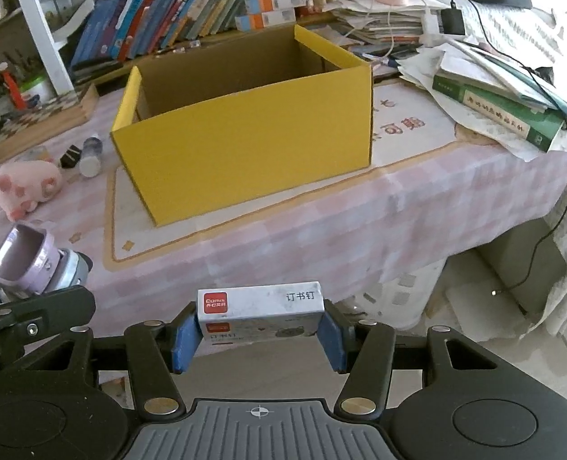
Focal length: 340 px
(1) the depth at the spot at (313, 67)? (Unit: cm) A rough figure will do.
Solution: 41 centimetres.
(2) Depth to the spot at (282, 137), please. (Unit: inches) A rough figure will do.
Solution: 12 inches.
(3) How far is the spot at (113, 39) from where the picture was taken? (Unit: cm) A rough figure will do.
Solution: 67 centimetres.
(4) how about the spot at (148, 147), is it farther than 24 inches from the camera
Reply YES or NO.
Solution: NO.
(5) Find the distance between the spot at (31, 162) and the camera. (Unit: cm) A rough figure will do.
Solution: 38 centimetres.
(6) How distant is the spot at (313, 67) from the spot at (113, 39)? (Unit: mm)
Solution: 592 millimetres.
